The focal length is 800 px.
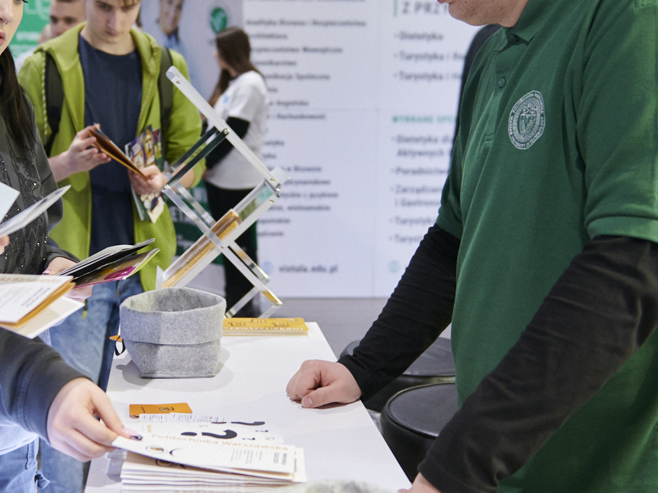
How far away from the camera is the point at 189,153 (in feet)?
6.18

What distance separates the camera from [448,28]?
534cm

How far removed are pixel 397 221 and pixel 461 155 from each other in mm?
4271

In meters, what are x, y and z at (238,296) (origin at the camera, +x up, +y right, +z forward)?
(-0.27, -0.49, 4.36)

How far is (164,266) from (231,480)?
5.30 ft

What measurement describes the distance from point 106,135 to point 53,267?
124 cm

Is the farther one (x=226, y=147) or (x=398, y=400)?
(x=226, y=147)

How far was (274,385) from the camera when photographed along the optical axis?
4.47ft

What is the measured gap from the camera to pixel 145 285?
227 centimetres

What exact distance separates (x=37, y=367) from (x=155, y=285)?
139 cm

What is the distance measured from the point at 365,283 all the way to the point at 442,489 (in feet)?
15.5

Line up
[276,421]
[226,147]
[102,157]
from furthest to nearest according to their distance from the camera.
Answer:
[226,147] → [102,157] → [276,421]

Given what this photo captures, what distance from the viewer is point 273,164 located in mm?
5341

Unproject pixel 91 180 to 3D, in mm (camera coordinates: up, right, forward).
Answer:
(201, -732, 2398)

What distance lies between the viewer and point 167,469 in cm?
91

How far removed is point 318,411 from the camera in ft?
4.08

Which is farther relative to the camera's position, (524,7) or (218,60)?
(218,60)

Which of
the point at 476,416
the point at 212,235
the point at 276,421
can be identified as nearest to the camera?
the point at 476,416

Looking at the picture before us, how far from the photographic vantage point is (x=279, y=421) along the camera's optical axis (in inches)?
46.9

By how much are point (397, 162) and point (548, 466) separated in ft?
14.8

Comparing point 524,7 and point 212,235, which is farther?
point 212,235

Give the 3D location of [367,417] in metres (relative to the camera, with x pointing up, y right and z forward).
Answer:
(-0.26, 0.05, 1.25)

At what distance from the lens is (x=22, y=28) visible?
5486 mm
